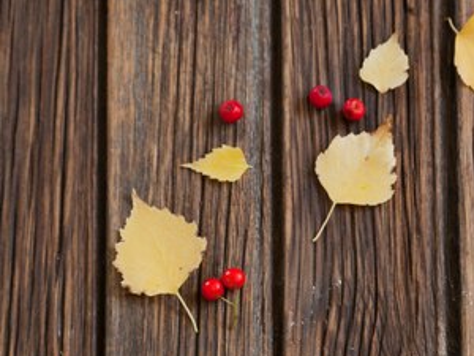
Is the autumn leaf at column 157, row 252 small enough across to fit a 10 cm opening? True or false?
true

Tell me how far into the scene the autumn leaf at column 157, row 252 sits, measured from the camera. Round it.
80 cm

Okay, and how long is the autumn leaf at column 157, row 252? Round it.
7 cm

